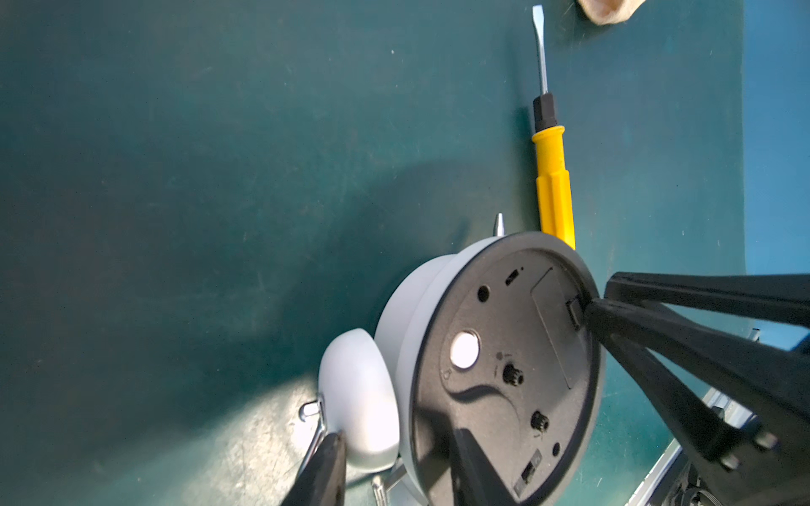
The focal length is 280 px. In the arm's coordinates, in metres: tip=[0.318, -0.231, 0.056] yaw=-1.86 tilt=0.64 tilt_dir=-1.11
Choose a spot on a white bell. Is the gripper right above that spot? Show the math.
White bell: pixel (360, 394)
Going straight down, the gripper lands at: (400, 432)
Error right in the picture ~ -0.013 m
Error up in the picture ~ 0.014 m
Picture right, in the arm's axes = (cos(yaw), sin(yaw)) = (cos(-1.86), sin(-1.86)) = (-0.285, -0.958)
Picture up, in the arm's axes = (-sin(yaw), cos(yaw)) = (0.958, -0.285)
Move = error right * picture right + error up * picture up = -0.013 * (-0.285, -0.958) + 0.014 * (0.958, -0.285) = (0.017, 0.008) m
Target = tip + move = (0.318, -0.231) + (0.017, 0.008) = (0.335, -0.223) m
Length of the move = sqrt(0.017**2 + 0.008**2) = 0.019 m
Lined up (within 0.02 m)? 0.019 < 0.02, so yes
